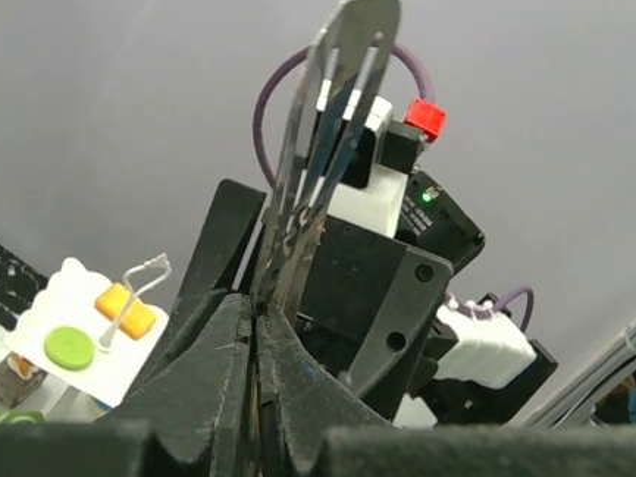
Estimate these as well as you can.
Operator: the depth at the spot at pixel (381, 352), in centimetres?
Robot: approx. 26.1 cm
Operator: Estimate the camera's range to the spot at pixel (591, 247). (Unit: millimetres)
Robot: approx. 836 mm
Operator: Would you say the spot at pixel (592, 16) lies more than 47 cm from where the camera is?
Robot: yes
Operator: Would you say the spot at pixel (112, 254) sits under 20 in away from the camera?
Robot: no
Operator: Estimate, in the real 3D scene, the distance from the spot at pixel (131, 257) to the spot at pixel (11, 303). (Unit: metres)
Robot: approx. 0.187 m
